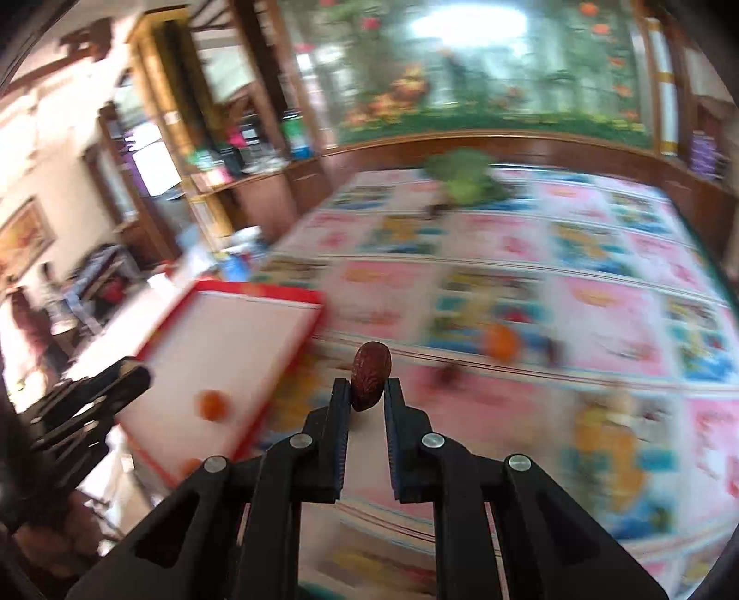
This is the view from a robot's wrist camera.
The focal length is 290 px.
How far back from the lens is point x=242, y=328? About 34.4 centimeters.
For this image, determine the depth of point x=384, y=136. About 123.6 centimeters.
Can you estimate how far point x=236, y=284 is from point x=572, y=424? About 43.3 centimeters.
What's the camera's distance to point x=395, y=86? About 102.7 centimeters.
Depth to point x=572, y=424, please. About 16.7 centimeters.
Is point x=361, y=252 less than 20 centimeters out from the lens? No.
